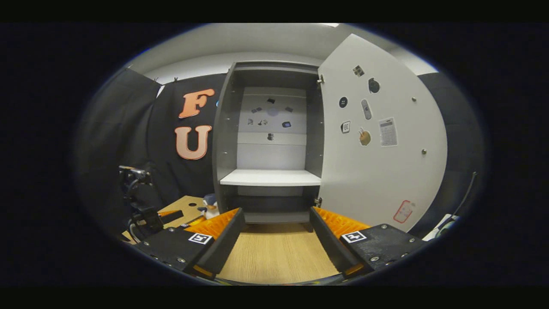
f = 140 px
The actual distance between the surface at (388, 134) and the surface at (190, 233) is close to 304 mm.
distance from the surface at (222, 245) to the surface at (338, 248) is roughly 78 mm
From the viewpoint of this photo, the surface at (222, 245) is 73 mm away.
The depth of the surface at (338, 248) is 61 mm.
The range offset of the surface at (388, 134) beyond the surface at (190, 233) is 111 mm.
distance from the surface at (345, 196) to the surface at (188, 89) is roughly 1452 mm
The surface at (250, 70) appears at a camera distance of 539 mm.
